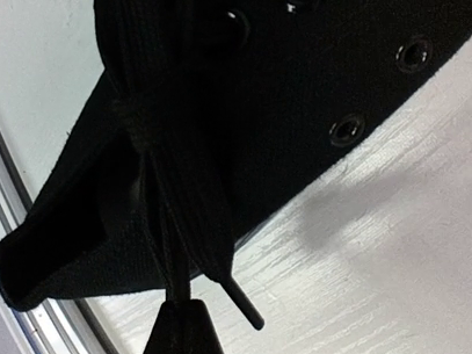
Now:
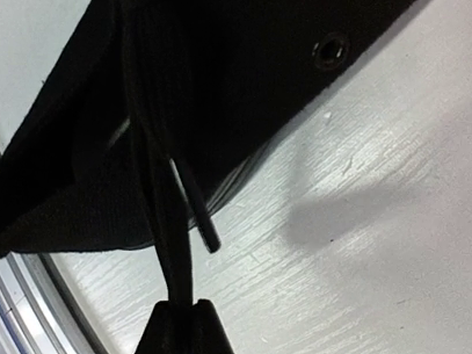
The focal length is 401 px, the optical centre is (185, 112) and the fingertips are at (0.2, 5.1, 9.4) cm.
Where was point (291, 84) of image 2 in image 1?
[309, 155]
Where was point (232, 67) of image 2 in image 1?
[253, 143]
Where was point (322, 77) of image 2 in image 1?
[339, 150]
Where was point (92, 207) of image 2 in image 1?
[123, 261]
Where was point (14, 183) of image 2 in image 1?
[45, 239]
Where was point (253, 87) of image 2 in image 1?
[273, 159]
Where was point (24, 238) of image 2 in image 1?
[59, 287]
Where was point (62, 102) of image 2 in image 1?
[83, 169]
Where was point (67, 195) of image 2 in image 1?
[99, 252]
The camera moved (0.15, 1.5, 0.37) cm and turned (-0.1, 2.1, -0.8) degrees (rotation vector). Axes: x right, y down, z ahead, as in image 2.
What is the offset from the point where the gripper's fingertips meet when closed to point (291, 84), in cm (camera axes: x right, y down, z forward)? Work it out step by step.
Same point in image 1: (309, 155)
Lens distortion: small
Corrected for the turn = (309, 155) rotated by (0.1, -2.1, 0.8) degrees = (292, 155)
Parallax in y = 155 - 84 = 71 px
Pixels from centre = 155 - 112 = 43 px
Depth = (focal length · move down - pixels from centre · move ahead) / parallax = (401 · 1.5 - 43 · 0.37) / 71 = (601.5 - 15.91) / 71 = 585.59 / 71 = 8.2 cm
Right of the camera = (x - centre x) · depth / focal length = (291 - 185) · 8.2 / 401 = 2.2 cm
Down from the camera = (y - centre y) · depth / focal length = (84 - 112) · 8.2 / 401 = -0.6 cm
Offset = (right, down, depth) - fingertips = (2.2, -0.6, 8.2) - (0.2, 5.1, 9.4) = (2.0, -5.7, -1.2) cm
Would the fingertips close on that exact spot? no
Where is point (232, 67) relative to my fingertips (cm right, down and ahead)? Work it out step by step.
Same point in image 1: (253, 143)
Lens distortion: small
Corrected for the turn = (253, 143) rotated by (0.1, -2.1, 0.8) degrees = (238, 143)
Parallax in y = 143 - 67 = 76 px
Pixels from centre = 143 - 112 = 31 px
Depth = (focal length · move down - pixels from centre · move ahead) / parallax = (401 · 1.5 - 31 · 0.37) / 76 = (601.5 - 11.47) / 76 = 590.03 / 76 = 7.8 cm
Right of the camera = (x - centre x) · depth / focal length = (232 - 185) · 7.8 / 401 = 0.9 cm
Down from the camera = (y - centre y) · depth / focal length = (67 - 112) · 7.8 / 401 = -0.9 cm
Offset = (right, down, depth) - fingertips = (0.9, -0.9, 7.8) - (0.2, 5.1, 9.4) = (0.7, -6.0, -1.6) cm
Would the fingertips close on that exact spot? no
